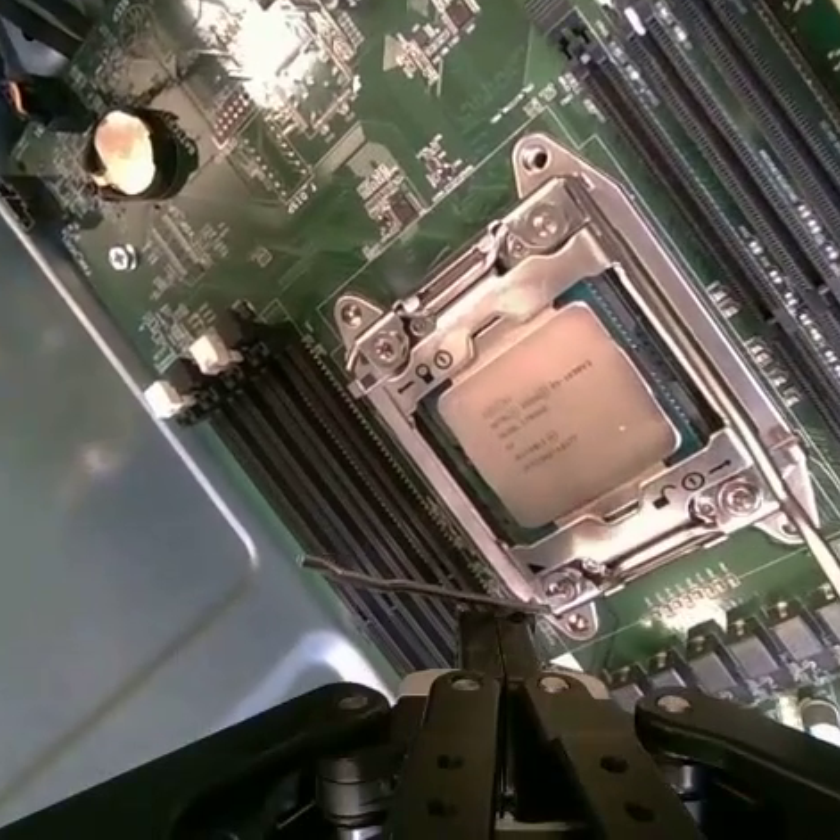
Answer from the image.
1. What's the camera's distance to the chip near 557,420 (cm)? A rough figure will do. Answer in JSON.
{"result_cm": 15}
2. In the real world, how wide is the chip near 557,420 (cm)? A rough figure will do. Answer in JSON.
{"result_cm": 4}
